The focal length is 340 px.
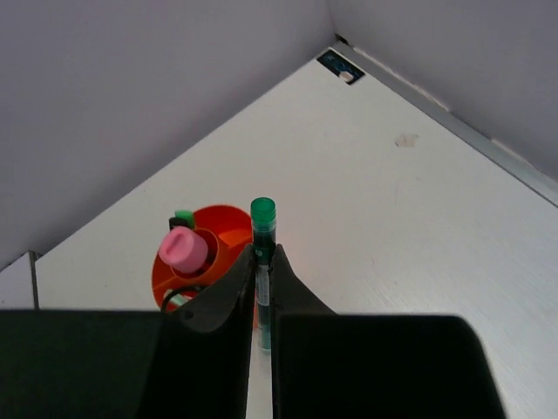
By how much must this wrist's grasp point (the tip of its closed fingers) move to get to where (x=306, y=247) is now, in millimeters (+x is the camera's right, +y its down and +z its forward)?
(44, 28, 320)

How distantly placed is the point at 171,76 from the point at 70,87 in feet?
0.507

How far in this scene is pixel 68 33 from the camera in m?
0.467

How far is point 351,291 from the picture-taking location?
0.421 metres

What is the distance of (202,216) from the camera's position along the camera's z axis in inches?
17.31

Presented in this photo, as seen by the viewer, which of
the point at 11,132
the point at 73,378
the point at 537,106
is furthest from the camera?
the point at 11,132

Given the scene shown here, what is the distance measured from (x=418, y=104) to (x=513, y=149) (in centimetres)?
15.0

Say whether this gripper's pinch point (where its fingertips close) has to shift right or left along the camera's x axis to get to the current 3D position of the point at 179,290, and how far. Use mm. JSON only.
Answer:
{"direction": "left", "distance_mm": 100}

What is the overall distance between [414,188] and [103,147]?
52.1 cm

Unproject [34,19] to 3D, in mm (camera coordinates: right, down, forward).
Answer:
(-318, -253, 440)

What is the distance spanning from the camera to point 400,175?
471mm

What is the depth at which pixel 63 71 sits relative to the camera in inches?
19.41

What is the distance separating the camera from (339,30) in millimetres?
655

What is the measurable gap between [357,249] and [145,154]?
44.4 cm

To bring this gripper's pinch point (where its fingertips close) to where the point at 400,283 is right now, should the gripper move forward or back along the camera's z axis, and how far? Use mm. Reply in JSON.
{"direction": "forward", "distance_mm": 256}

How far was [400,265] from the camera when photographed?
1.362ft

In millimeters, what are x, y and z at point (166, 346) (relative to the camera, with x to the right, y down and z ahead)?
(-13, 16, 41)

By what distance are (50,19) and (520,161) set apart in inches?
25.26

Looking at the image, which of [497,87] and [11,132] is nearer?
[497,87]

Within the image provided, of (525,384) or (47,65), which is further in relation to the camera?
(47,65)

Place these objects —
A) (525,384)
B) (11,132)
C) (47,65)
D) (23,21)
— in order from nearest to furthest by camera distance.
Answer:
(525,384)
(23,21)
(47,65)
(11,132)

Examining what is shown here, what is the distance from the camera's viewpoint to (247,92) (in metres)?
0.671

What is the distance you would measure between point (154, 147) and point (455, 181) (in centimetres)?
52.0

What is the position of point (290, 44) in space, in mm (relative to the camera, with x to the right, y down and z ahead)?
(22, -323, 647)

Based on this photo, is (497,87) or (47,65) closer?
(497,87)

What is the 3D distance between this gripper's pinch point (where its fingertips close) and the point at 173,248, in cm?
22.5

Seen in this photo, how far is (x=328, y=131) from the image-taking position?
552mm
